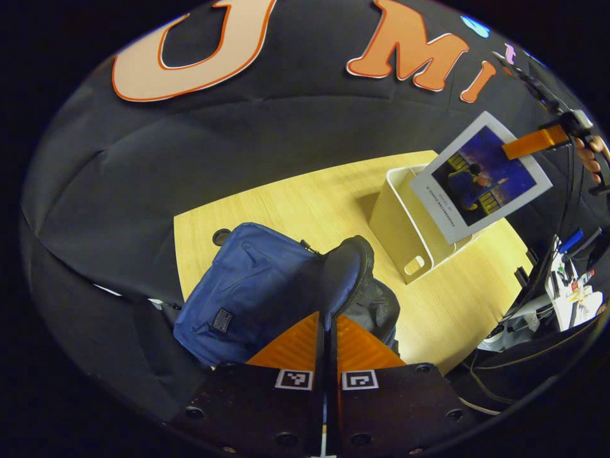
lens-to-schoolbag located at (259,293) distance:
36cm
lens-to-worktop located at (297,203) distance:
61cm
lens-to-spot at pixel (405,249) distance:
43cm
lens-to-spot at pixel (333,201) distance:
62cm
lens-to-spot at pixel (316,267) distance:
39cm
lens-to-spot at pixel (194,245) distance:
51cm
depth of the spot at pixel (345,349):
9cm
